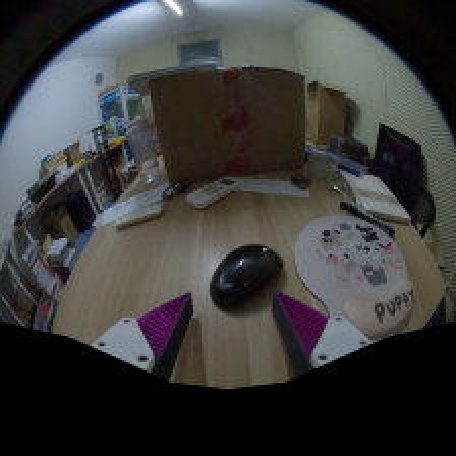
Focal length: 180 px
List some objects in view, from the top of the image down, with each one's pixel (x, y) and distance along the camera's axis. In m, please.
1. cardboard box: [326, 102]; 1.399 m
2. cardboard box: [245, 121]; 0.394 m
3. clear plastic container: [139, 135]; 0.442 m
4. white remote control: [224, 186]; 0.410 m
5. white paper sheet: [257, 186]; 0.431 m
6. white paper sheet: [151, 196]; 0.459 m
7. black marker pen: [351, 208]; 0.309 m
8. white remote control: [153, 210]; 0.369 m
9. black computer mouse: [247, 269]; 0.205 m

